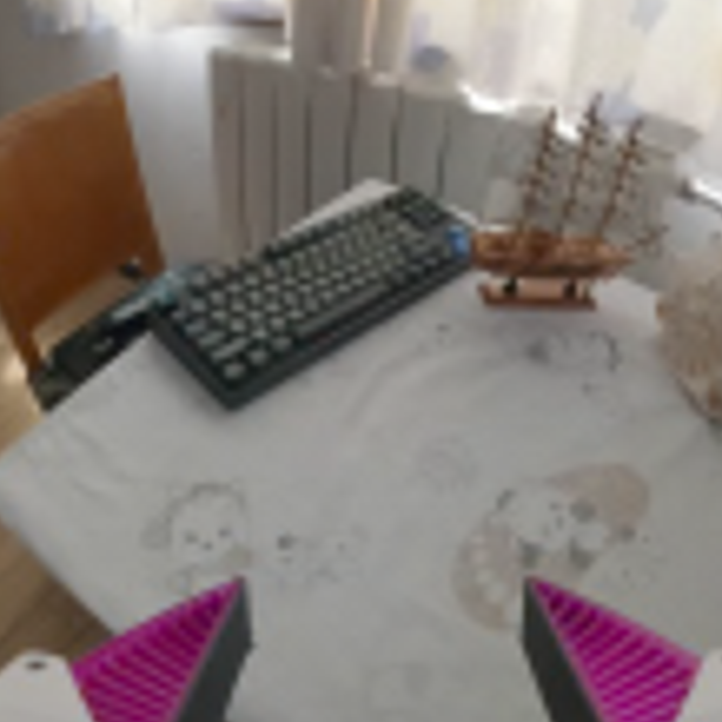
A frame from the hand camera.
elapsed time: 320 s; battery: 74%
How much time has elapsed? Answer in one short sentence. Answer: The elapsed time is 320 s.
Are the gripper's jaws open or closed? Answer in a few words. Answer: Open, with nothing between them
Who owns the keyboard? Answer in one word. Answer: Unknown
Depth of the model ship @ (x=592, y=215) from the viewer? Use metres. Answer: 0.545
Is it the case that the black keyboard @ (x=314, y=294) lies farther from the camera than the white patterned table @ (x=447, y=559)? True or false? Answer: True.
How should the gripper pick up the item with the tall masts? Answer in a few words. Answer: Gently by the hull, avoiding the masts
